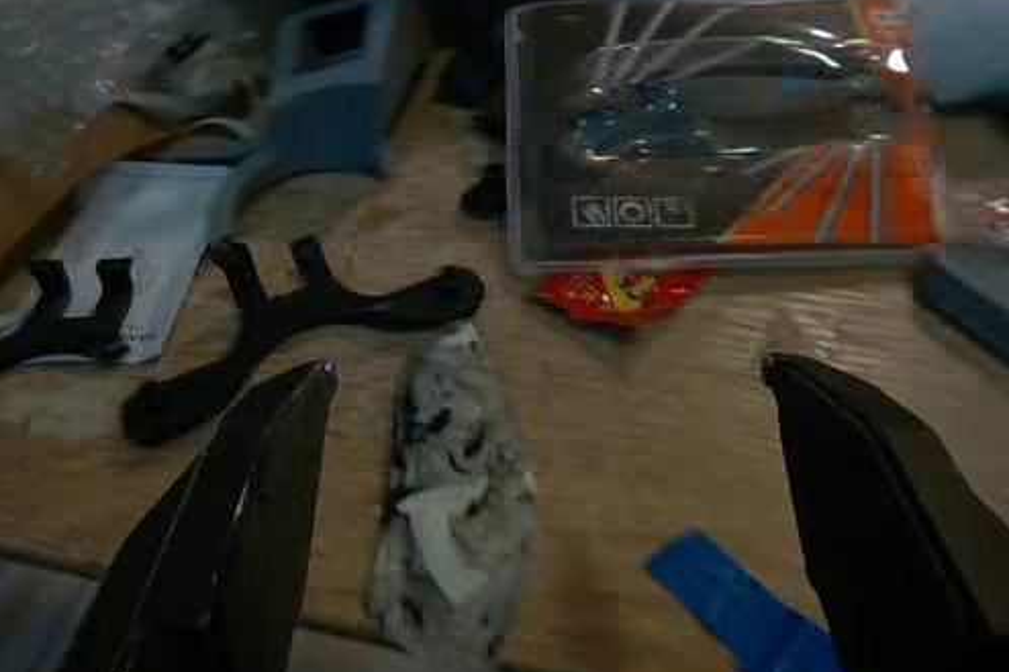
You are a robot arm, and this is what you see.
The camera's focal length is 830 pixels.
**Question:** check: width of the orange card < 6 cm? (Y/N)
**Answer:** N

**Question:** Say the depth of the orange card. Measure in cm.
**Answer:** Around 24 cm.

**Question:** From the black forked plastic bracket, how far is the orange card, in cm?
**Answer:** Roughly 13 cm.

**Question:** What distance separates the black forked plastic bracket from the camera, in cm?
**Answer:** Maybe 21 cm.

